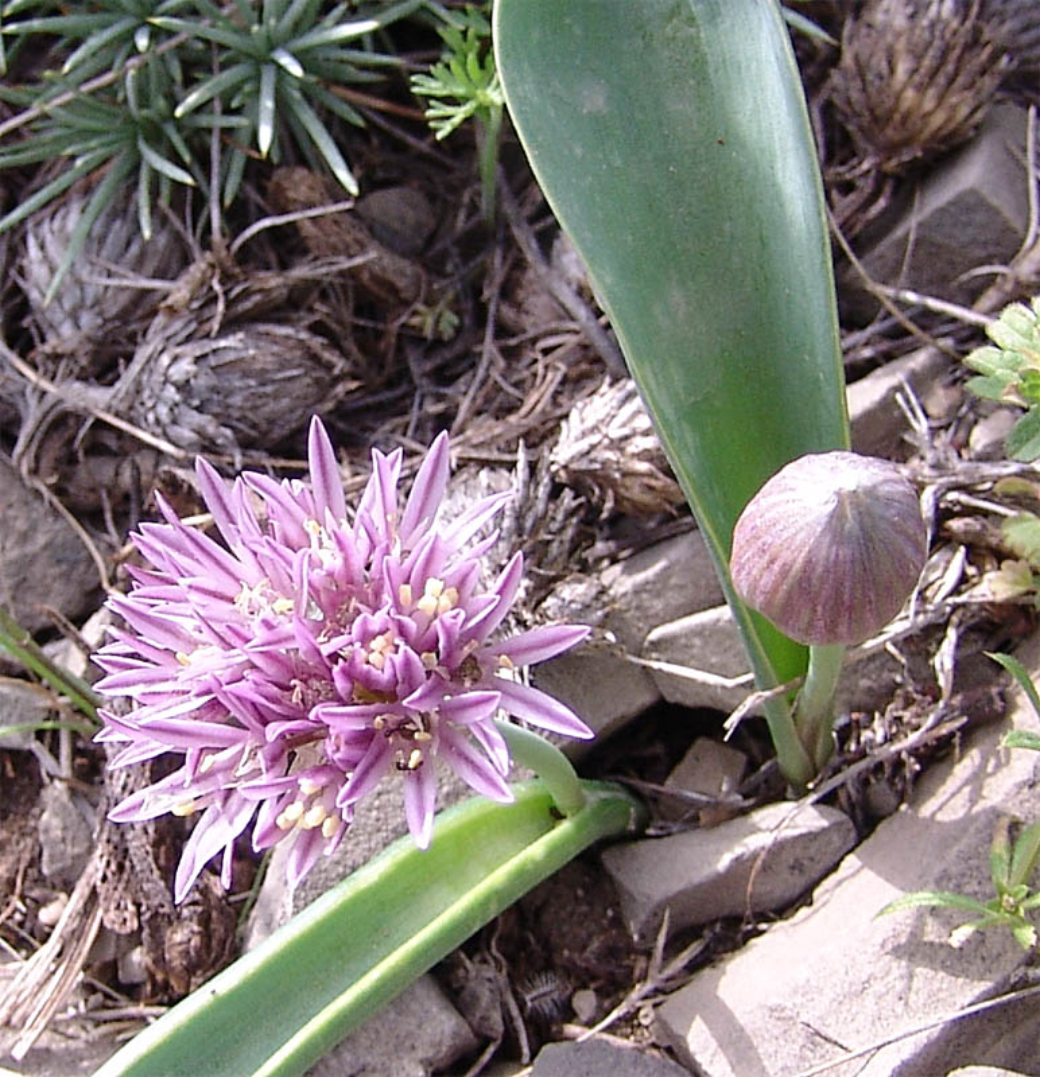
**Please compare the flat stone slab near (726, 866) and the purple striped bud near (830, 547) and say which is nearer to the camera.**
purple striped bud

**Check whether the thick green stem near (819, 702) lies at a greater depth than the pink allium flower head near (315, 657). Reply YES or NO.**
YES.

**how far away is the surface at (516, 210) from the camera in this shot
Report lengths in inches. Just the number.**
8.8

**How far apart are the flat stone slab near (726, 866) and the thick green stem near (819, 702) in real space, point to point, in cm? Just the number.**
2.1

